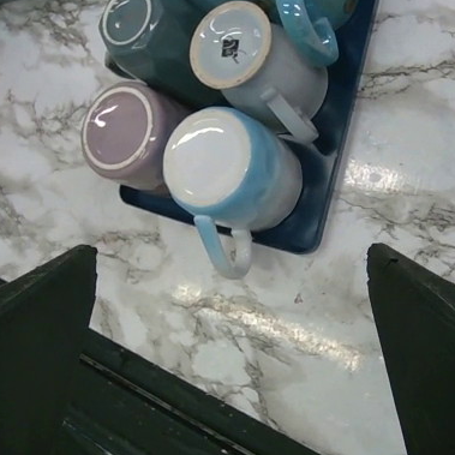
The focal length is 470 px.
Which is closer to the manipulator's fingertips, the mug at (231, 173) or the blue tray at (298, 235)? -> the mug
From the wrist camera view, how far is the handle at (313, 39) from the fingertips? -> about 230 mm
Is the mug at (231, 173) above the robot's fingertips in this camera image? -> yes
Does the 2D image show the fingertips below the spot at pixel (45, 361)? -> no
